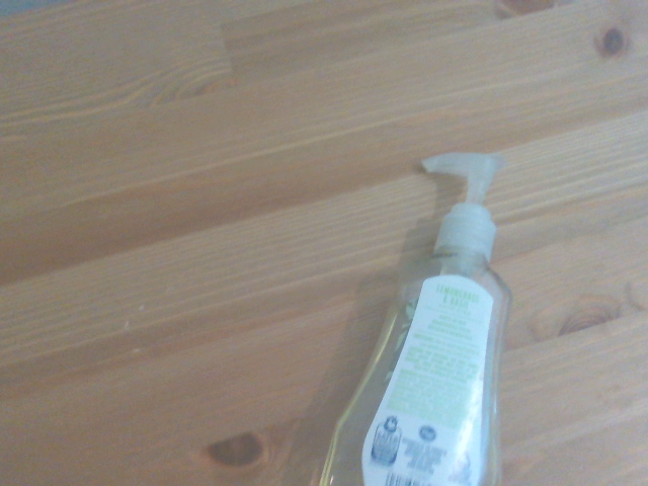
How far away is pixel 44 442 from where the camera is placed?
277 millimetres

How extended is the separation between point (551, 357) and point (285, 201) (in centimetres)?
15.1

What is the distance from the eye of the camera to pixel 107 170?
0.32m

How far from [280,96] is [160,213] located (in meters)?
0.10

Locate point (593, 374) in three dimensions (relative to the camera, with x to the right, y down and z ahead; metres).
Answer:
(0.128, 0.058, 0.290)

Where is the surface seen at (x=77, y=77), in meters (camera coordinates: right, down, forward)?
(-0.135, -0.096, 0.343)

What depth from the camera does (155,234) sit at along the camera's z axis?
31.2cm

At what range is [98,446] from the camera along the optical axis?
277mm

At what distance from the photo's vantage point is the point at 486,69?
1.164 ft

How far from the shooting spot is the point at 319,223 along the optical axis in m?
0.32

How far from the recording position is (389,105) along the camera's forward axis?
1.130 ft

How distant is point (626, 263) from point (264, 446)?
0.648ft

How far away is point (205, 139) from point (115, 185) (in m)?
0.05

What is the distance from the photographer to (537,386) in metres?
0.29

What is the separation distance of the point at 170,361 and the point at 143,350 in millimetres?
14

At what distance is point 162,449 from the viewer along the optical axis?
277 mm

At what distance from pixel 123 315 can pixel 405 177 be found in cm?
15.9

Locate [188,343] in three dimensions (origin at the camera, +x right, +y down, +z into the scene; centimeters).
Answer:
(-6.3, 4.5, 29.3)
